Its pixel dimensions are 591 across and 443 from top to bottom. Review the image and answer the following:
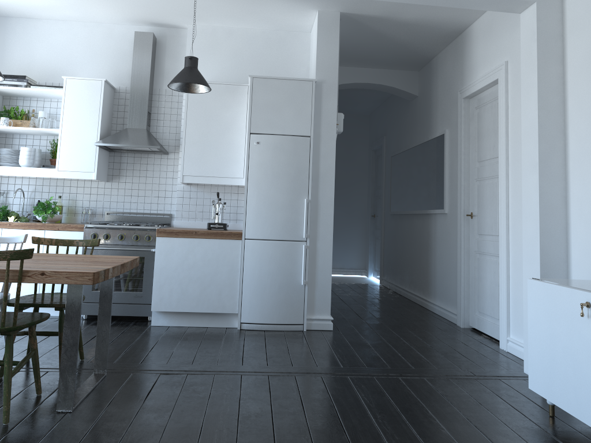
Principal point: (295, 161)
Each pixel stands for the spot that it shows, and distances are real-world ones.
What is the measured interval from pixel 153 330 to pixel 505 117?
3.59m

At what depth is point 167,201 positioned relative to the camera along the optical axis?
551 centimetres

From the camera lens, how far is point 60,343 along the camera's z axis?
10.2 ft

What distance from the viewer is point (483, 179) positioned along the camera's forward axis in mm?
4949

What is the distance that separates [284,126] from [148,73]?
1.70 metres

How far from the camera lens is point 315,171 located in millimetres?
4901

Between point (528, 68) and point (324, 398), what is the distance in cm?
269

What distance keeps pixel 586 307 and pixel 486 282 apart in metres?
2.45

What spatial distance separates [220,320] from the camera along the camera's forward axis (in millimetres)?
4680

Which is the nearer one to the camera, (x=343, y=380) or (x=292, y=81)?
(x=343, y=380)

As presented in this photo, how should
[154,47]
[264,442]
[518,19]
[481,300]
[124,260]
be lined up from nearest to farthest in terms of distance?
1. [264,442]
2. [124,260]
3. [518,19]
4. [481,300]
5. [154,47]

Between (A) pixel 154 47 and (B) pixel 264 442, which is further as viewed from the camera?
(A) pixel 154 47

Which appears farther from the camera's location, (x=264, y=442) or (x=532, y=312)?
(x=532, y=312)

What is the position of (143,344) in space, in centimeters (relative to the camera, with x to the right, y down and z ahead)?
(-119, 143, 398)

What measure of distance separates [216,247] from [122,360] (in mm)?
1395

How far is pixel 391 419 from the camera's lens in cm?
266

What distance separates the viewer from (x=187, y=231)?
4.67m

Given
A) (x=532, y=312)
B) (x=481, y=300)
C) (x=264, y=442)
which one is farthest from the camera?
(x=481, y=300)

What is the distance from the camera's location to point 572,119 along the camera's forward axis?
11.5 feet

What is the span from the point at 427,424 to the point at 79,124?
13.8 ft

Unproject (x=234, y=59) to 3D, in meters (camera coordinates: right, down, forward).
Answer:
(-0.68, -1.12, 5.60)

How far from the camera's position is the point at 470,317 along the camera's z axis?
16.7 feet

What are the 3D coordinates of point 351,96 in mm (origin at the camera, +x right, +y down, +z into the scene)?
(934, -1089, 8521)
